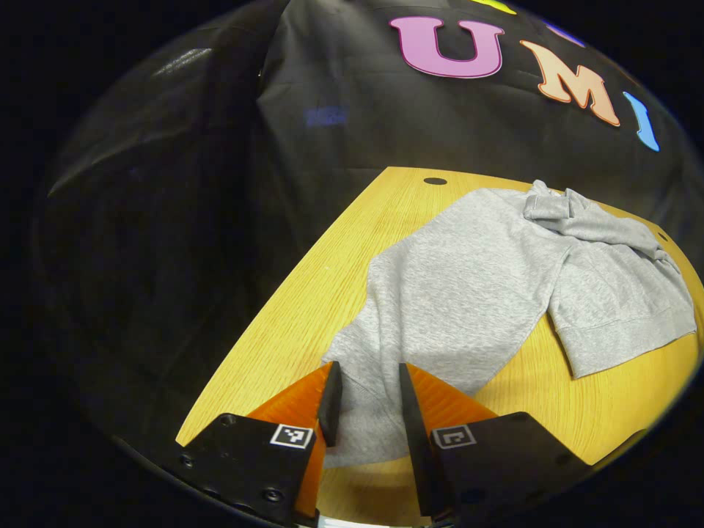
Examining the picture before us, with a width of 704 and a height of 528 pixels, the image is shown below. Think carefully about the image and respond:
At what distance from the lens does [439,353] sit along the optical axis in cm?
14.1

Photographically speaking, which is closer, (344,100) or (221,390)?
(221,390)

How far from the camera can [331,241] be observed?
28.9 centimetres

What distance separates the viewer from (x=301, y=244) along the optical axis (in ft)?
2.922

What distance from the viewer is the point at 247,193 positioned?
617 millimetres

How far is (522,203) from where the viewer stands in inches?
12.45

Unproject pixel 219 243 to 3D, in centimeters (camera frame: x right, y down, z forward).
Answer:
(-32.8, -5.9, 51.4)

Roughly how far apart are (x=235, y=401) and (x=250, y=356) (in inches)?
1.70

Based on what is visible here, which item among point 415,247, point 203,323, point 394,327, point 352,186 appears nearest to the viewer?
point 394,327

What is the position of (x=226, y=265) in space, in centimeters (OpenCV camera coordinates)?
(-32.7, 0.2, 55.2)

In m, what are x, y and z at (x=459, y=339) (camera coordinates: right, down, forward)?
(0.076, 0.061, 0.148)

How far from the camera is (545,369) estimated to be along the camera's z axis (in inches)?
4.30

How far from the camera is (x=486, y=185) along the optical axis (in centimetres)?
47.0

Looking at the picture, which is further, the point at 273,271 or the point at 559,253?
the point at 273,271

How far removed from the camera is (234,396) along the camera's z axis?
12.3 centimetres

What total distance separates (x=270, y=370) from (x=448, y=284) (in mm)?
167

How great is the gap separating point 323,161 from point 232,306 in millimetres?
556

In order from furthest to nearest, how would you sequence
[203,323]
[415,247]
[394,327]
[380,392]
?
[203,323], [415,247], [394,327], [380,392]

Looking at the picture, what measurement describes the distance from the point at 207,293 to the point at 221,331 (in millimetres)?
128

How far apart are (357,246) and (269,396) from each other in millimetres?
203

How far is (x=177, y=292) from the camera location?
376 mm

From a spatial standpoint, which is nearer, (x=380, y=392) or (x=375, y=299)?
(x=380, y=392)

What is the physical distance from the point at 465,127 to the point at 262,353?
68.9 cm
